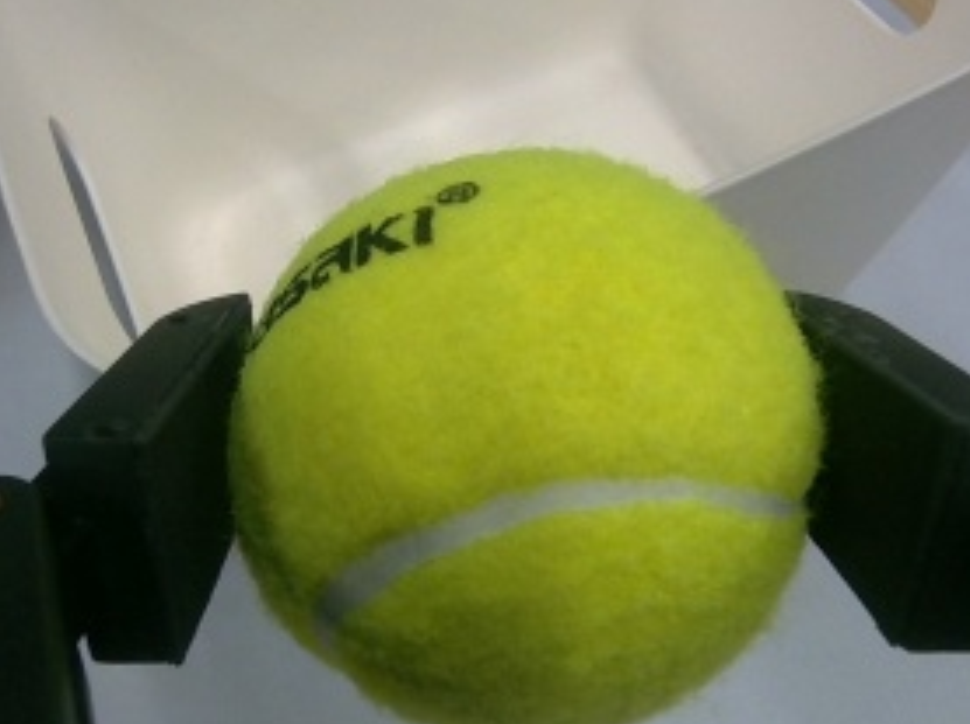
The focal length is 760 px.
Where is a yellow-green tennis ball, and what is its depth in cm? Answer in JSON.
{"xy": [523, 442], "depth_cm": 6.8}
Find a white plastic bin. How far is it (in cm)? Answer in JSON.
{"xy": [250, 71], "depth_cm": 29.3}
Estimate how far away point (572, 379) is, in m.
0.069
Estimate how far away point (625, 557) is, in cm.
6.8
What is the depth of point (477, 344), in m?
0.070
